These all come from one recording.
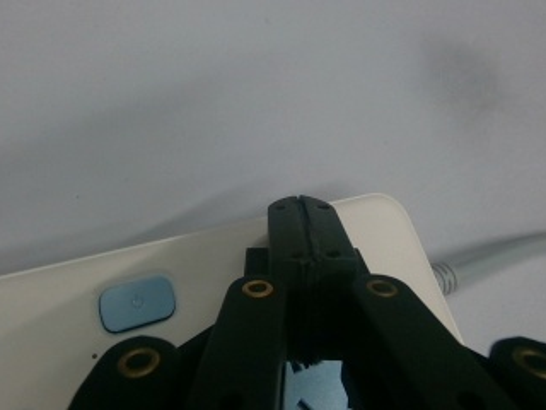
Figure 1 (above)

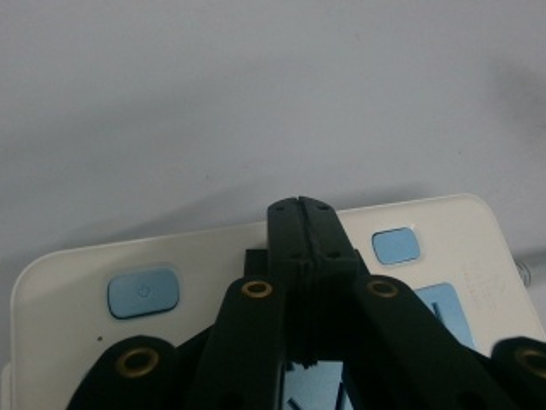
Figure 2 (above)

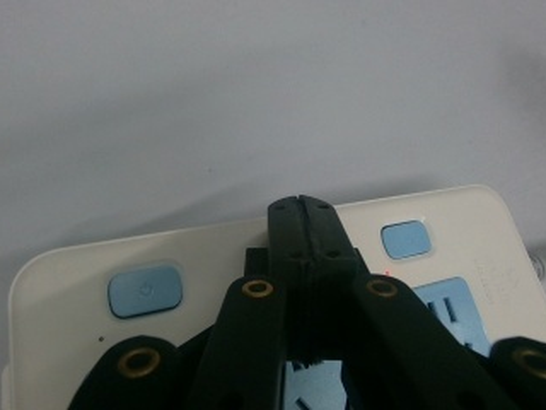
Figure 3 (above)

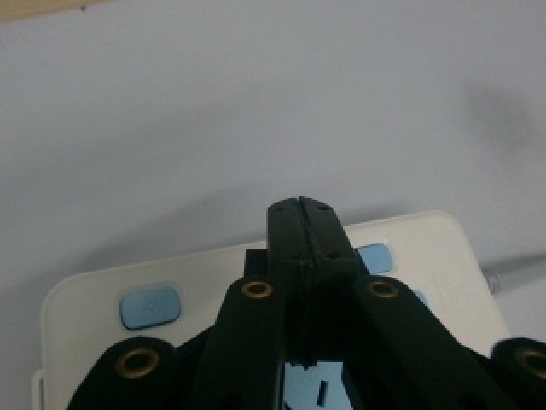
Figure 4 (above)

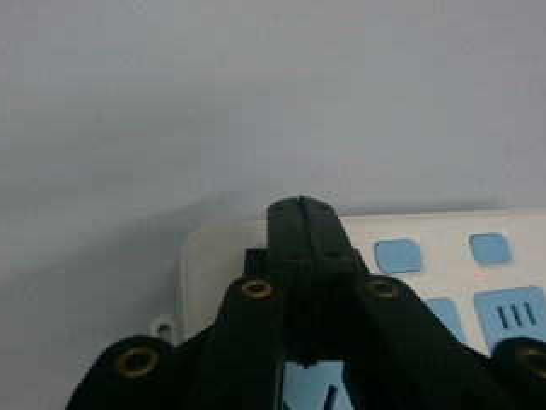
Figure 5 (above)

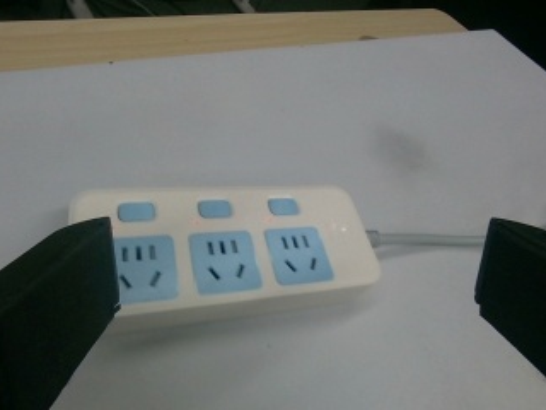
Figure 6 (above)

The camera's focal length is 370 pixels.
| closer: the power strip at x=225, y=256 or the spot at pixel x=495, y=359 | the power strip at x=225, y=256 |
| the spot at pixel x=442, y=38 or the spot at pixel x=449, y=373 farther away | the spot at pixel x=442, y=38 |
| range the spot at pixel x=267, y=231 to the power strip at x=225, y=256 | 29 mm |
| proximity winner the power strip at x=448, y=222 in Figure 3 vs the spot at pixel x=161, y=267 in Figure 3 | the spot at pixel x=161, y=267 in Figure 3 |
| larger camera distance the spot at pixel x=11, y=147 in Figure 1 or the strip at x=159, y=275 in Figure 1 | the spot at pixel x=11, y=147 in Figure 1 |
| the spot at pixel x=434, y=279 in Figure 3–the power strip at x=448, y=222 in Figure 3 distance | 22 mm |
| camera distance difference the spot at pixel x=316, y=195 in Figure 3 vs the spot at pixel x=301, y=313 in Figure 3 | 79 mm |
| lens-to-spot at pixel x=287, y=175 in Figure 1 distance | 157 mm |
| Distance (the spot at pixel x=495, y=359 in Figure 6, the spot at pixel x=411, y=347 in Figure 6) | 63 mm |
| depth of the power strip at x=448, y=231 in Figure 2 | 137 mm |
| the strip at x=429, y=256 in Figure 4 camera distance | 154 mm |
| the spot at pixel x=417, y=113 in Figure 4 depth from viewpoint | 227 mm |
